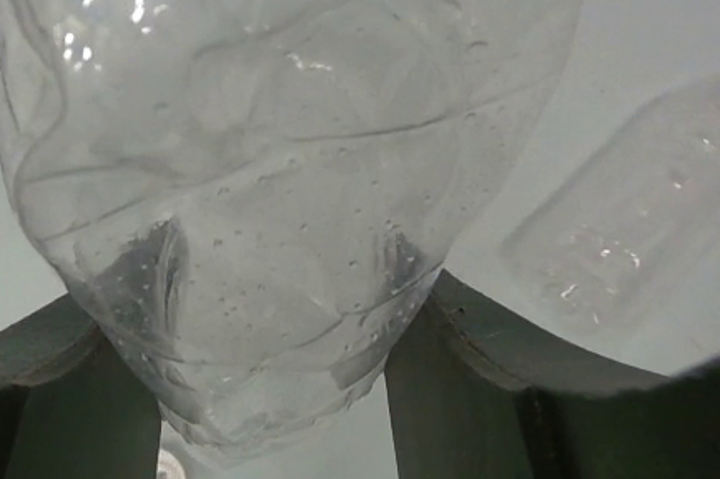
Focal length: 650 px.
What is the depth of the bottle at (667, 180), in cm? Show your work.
True size ≈ 7.6 cm
Opposite edges: (620, 131), (719, 234)
Size in pixels = sqrt((719 - 620)^2 + (234 - 131)^2) = 143 px
Depth = focal length * true size / size in pixels = 650 * 7.6 / 143 = 34.5 cm
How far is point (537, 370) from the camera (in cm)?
7.1
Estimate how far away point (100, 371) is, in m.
0.083
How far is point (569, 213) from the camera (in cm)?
35.6
